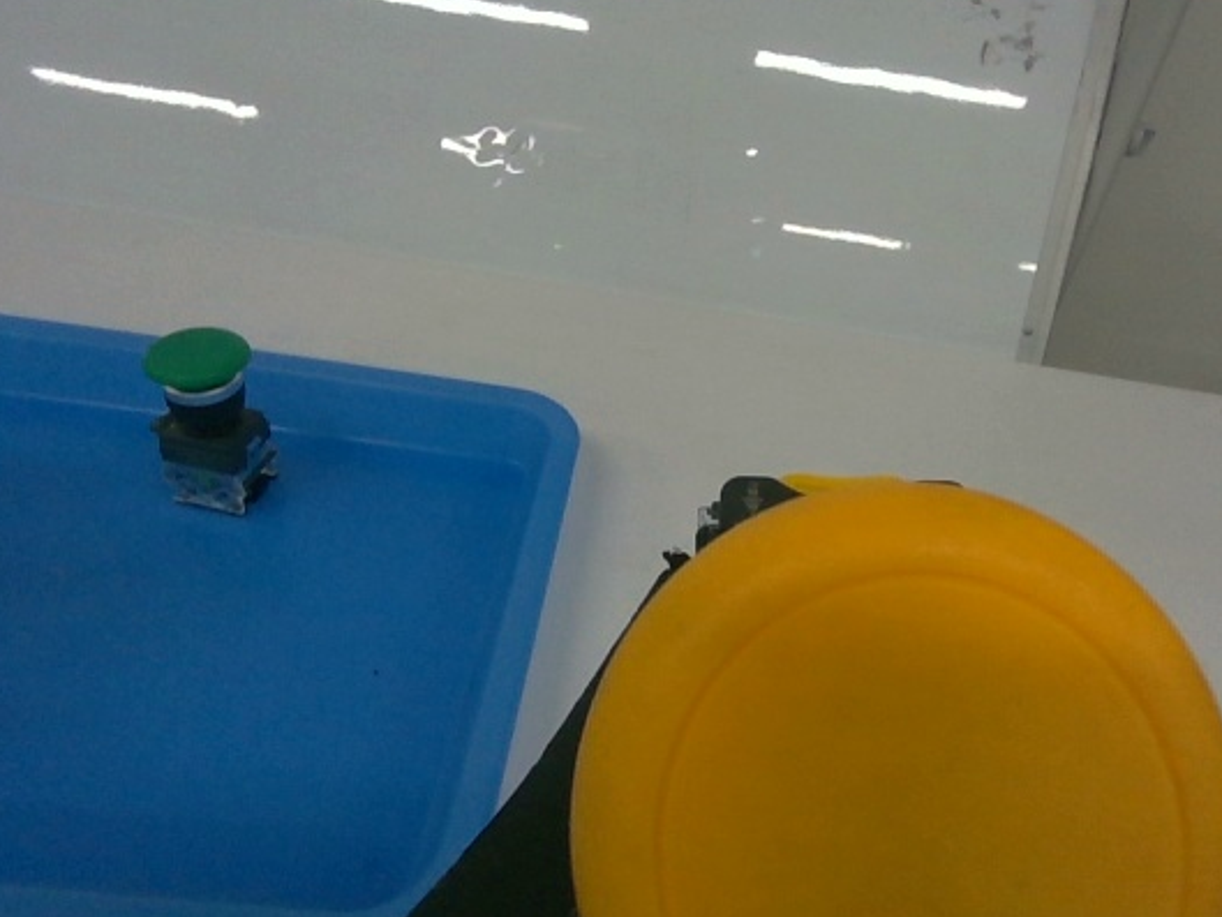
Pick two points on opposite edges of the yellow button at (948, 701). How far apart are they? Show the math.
Real size: about 4.2 cm
Edges: (594, 701), (1216, 701)
Apparent size = 1216 - 594 = 622 px
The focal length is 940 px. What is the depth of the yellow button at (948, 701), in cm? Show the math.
Distance = focal length * real size / apparent size = 940 * 4.2 / 622 = 6.3 cm
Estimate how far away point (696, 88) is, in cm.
58.7
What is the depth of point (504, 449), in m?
0.449
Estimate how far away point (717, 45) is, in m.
0.582
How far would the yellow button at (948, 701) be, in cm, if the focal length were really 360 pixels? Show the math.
Distance = focal length * real size / apparent size = 360 * 4.2 / 622 = 2.4 cm
